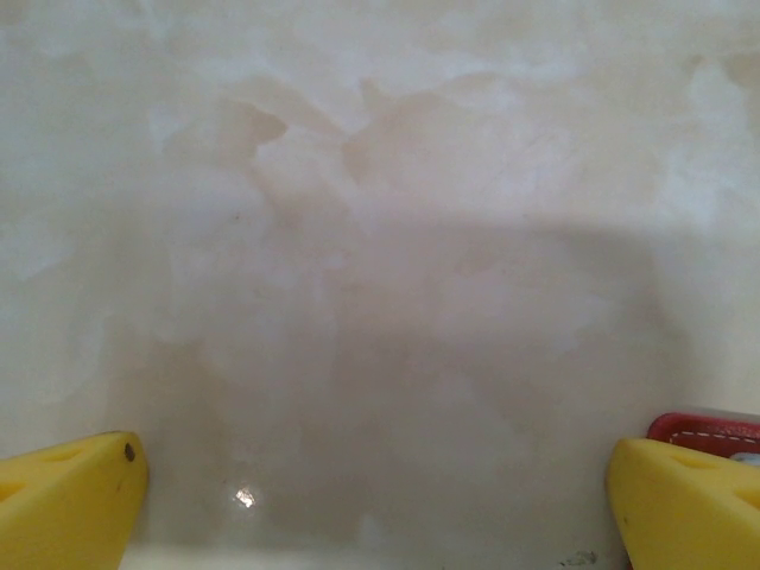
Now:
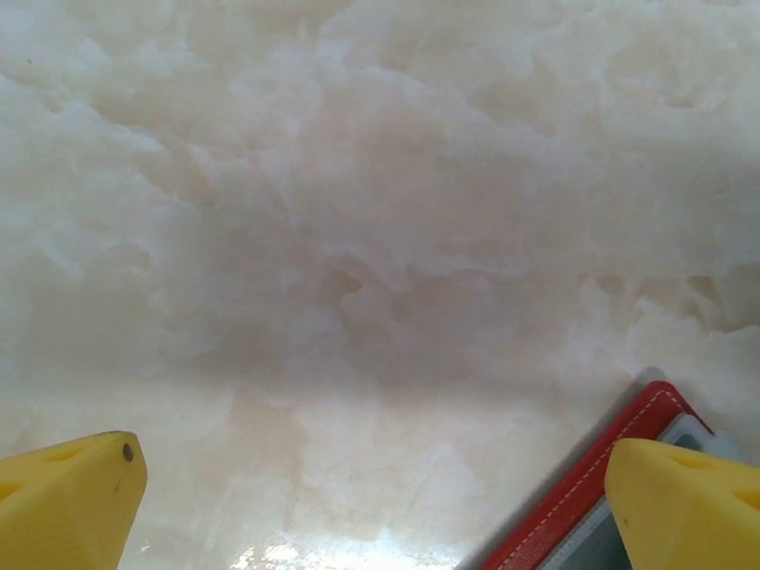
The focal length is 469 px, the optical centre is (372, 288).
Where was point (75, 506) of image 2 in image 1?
on the gripper
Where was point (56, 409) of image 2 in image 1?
out of view
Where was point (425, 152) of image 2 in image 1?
out of view
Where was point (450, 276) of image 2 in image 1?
[441, 90]
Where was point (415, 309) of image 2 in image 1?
[382, 157]
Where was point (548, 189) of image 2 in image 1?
out of view
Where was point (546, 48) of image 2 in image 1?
out of view
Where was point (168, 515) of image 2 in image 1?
hidden
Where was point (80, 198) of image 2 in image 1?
out of view
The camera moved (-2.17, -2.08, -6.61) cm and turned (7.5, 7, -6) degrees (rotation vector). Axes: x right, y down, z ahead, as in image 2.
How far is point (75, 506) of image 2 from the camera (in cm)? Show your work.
In image 1: it moves with the camera, so can't triangulate
Depth by eye ≈ 7.4 cm
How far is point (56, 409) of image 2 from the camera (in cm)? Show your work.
In image 1: out of view, so can't triangulate
Depth by eye ≈ 14.6 cm
